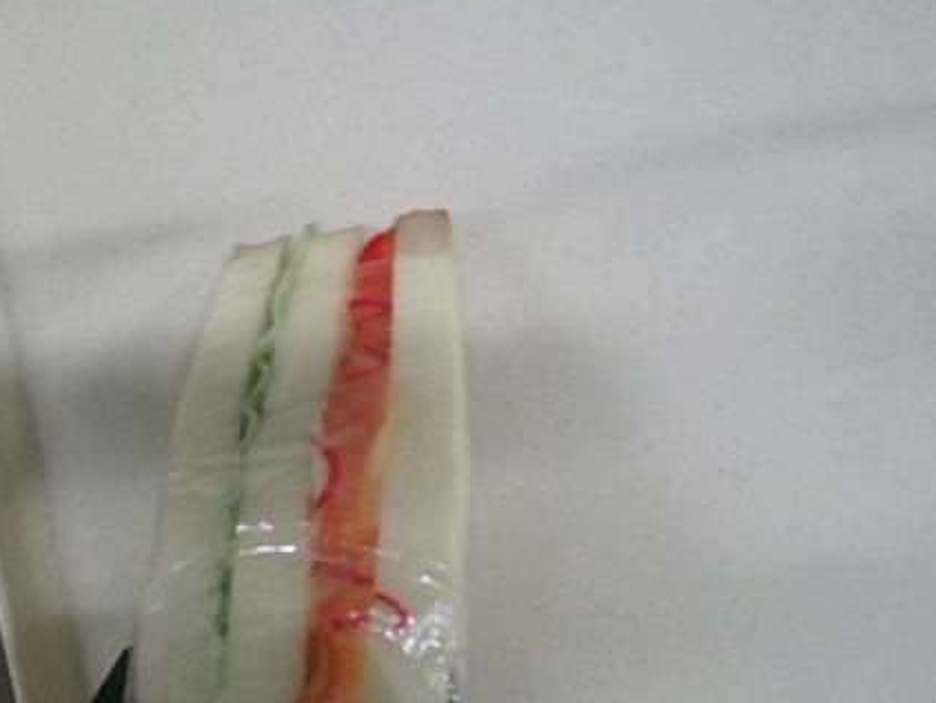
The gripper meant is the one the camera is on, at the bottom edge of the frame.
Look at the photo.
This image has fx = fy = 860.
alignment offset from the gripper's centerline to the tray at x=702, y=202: right by 3.4 inches, then up by 3.6 inches
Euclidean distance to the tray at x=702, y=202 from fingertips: 5.1 inches
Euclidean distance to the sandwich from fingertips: 2.0 inches
